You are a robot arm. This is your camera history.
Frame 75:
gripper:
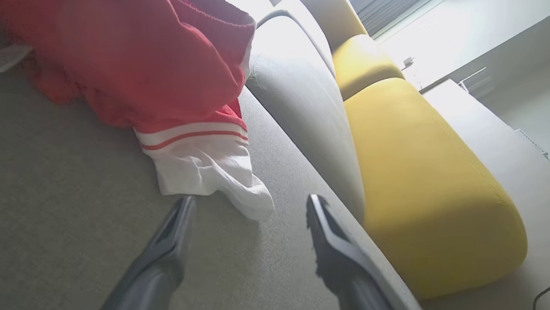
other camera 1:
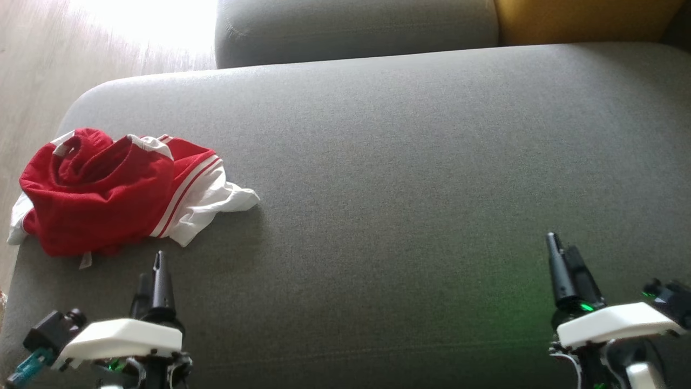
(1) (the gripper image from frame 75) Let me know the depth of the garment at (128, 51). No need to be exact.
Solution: 16 cm
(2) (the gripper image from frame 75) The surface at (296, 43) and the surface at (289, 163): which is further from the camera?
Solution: the surface at (296, 43)
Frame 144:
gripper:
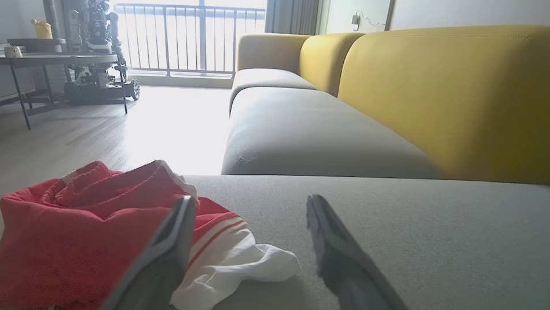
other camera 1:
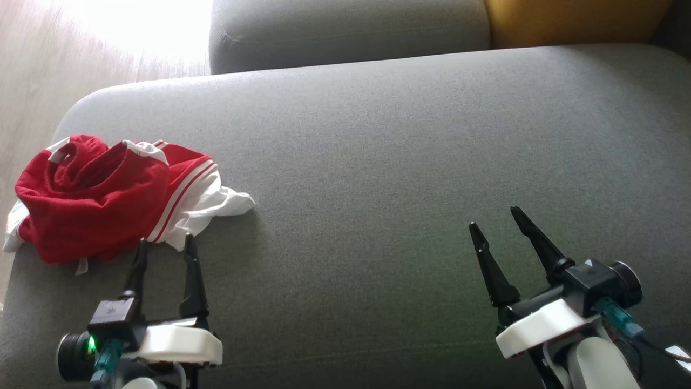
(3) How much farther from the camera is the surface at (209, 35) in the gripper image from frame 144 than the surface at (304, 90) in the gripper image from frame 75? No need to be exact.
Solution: 246 cm
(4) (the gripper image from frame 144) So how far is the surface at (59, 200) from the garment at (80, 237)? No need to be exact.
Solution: 8 cm
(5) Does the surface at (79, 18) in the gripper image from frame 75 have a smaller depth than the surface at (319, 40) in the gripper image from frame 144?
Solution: yes
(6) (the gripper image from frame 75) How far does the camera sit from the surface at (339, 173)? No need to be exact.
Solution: 79 cm
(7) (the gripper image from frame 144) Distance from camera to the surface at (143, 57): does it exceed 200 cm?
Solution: yes
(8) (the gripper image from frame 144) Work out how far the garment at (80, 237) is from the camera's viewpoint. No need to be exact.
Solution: 21 cm
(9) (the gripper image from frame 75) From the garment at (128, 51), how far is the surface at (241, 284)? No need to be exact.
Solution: 19 cm
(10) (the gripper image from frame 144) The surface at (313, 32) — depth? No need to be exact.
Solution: 324 cm
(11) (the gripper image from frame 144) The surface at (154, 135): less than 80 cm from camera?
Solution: no
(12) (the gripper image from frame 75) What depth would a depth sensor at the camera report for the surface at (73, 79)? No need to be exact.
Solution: 17 cm
